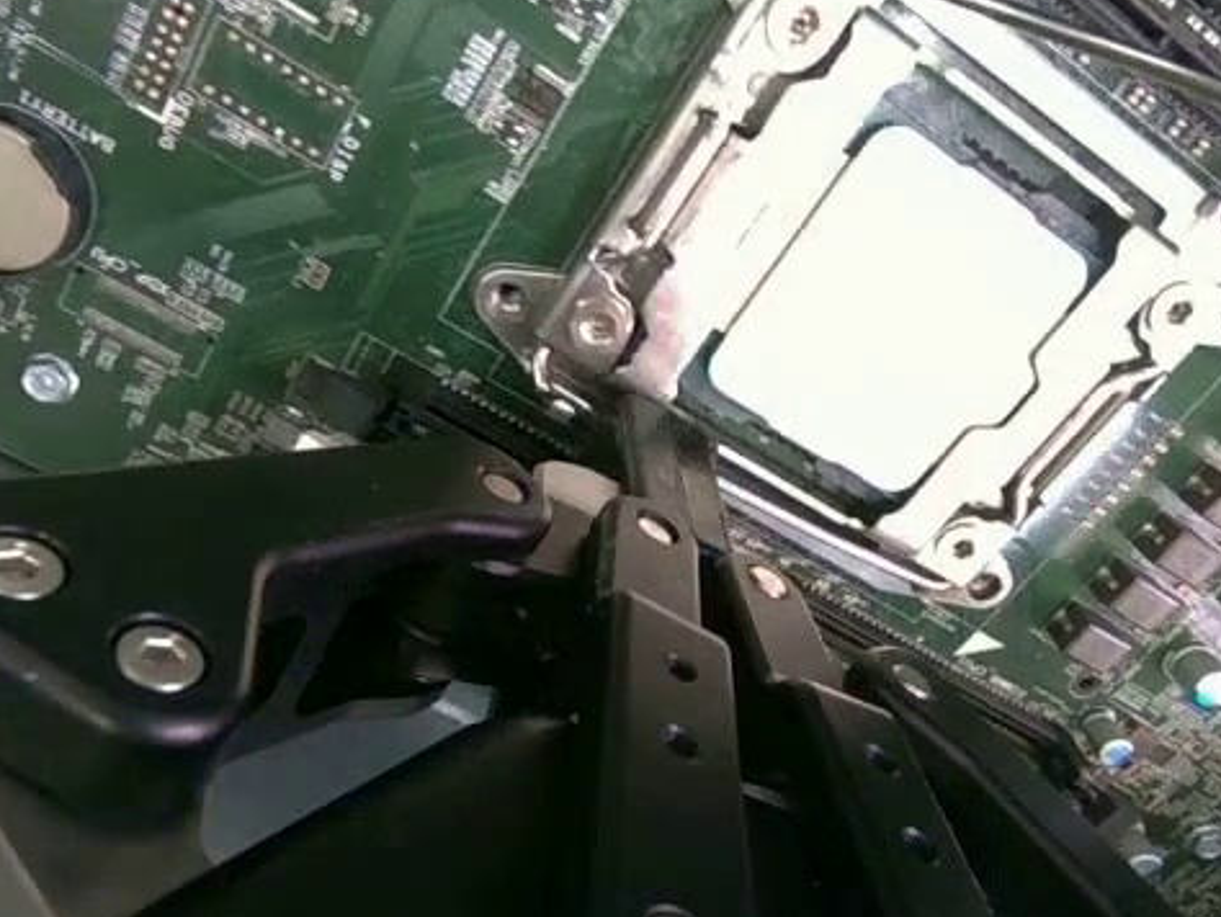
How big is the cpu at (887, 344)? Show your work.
Real size ≈ 4.4 cm
Opposite edges: (812, 449), (1000, 191)
Apparent size = √((1000 − 812)² + (449 − 191)²) = 319 px
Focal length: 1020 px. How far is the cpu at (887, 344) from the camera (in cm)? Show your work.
Distance = focal length × real size ÷ apparent size = 1020 × 4.4 ÷ 319 = 14.1 cm
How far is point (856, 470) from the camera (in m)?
0.156
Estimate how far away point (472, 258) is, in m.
0.148
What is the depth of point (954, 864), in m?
0.083
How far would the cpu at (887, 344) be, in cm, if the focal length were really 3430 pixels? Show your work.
Distance = focal length × real size ÷ apparent size = 3430 × 4.4 ÷ 319 = 47.3 cm
